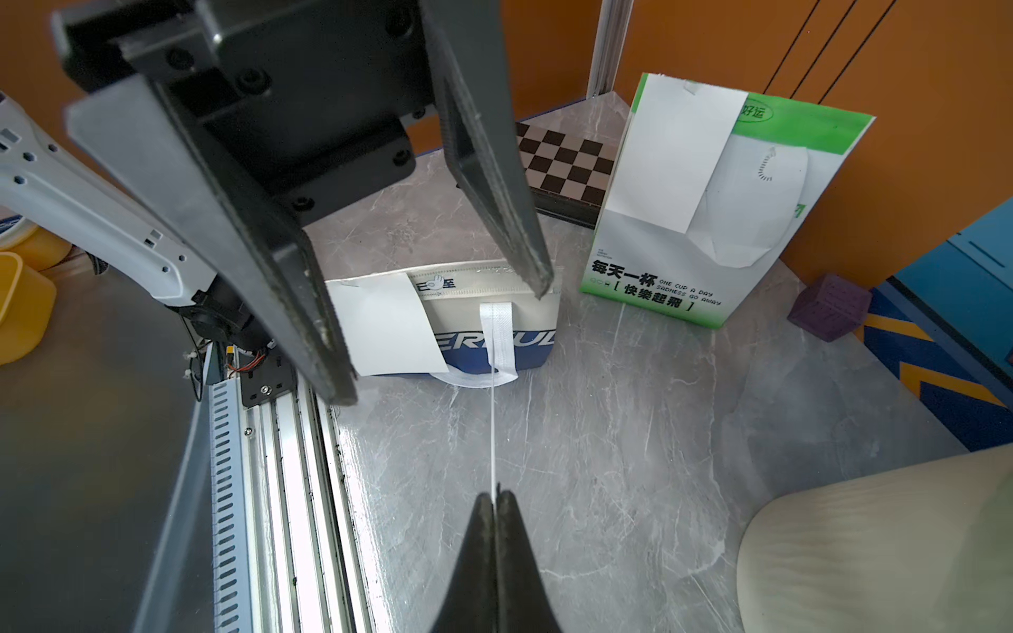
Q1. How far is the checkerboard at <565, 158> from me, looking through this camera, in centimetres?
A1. about 62.9 cm

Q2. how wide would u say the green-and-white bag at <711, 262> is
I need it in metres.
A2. about 0.199 m

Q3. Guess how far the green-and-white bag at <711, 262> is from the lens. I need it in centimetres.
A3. about 42.4 cm

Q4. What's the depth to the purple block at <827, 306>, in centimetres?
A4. about 46.2 cm

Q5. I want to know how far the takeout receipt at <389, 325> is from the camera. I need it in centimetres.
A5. about 28.8 cm

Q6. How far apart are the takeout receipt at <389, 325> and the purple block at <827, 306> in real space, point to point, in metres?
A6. about 0.547 m

